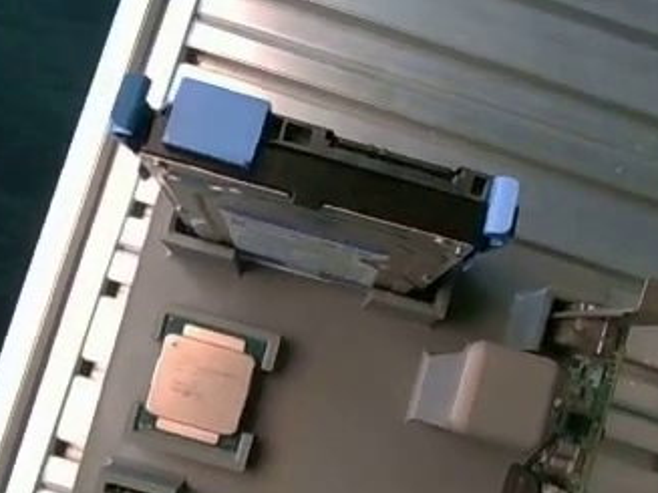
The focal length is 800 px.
Out of the point at column 445, row 19 and the point at column 500, row 218, the one further from the camera is the point at column 445, row 19.
Between the point at column 397, row 224 and the point at column 347, row 347, the object deeper in the scene is the point at column 347, row 347.
The camera is separated from the point at column 453, row 417 by 9.3 in.
The point at column 188, row 208 has a depth from the camera of 11.4 in.
Seen from the camera, the point at column 93, row 149 lies at a depth of 15.4 in.
The distance from the point at column 93, row 149 to the point at column 347, row 347 is 6.1 in.
